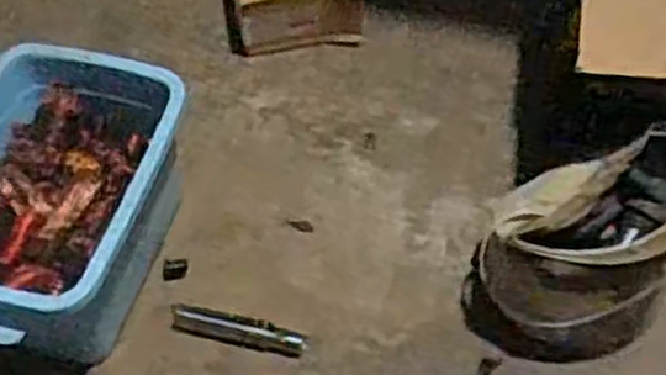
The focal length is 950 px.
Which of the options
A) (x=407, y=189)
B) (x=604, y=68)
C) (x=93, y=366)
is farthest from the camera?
(x=407, y=189)

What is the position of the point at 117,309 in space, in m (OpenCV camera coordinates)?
(-0.195, 0.110, 0.842)

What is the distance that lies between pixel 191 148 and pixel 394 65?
0.756 feet

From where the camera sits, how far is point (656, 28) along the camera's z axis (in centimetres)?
79.3

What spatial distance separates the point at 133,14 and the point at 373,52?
285mm

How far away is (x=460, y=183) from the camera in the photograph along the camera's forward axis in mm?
965

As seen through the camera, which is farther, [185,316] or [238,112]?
[238,112]

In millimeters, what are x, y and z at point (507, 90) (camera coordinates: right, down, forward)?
(175, -97, 997)

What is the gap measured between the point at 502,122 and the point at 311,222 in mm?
218

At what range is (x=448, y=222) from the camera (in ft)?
3.104

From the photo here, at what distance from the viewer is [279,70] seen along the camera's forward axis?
1.029 metres

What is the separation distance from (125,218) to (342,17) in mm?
371

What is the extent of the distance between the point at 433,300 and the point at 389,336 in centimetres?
5.6

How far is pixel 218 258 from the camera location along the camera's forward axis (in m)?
0.925

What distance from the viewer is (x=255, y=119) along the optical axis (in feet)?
3.290

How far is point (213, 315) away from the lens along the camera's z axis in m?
0.889

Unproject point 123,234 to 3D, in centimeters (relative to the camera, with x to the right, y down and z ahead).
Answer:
(-17.3, 3.9, 77.4)

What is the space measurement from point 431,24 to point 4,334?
542mm

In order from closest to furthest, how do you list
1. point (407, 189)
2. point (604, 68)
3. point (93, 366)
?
point (604, 68), point (93, 366), point (407, 189)

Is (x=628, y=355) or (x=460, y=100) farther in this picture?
(x=460, y=100)

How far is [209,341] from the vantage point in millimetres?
873

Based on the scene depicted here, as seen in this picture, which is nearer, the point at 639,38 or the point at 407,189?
the point at 639,38

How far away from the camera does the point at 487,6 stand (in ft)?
3.295
